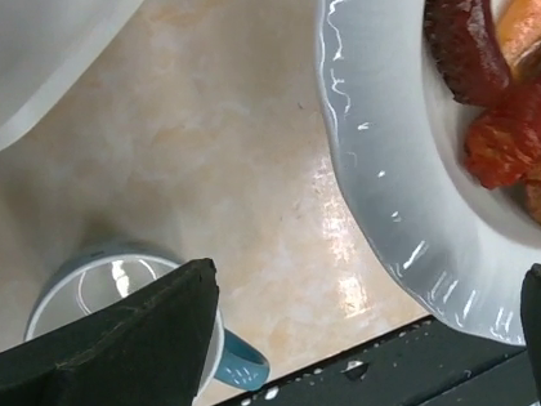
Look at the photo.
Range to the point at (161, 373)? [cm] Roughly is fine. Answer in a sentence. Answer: The range from the camera to the point at (161, 373) is 11 centimetres.
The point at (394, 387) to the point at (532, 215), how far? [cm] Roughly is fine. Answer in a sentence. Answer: The vector from the point at (394, 387) to the point at (532, 215) has a length of 28 centimetres.
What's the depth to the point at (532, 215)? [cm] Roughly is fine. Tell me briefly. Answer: The depth of the point at (532, 215) is 17 centimetres.
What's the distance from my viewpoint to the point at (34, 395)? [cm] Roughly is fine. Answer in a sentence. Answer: The camera is separated from the point at (34, 395) by 7 centimetres.
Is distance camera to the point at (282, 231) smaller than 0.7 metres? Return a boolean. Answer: True
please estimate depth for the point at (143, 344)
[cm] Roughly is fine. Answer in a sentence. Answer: Seen from the camera, the point at (143, 344) lies at a depth of 11 centimetres.
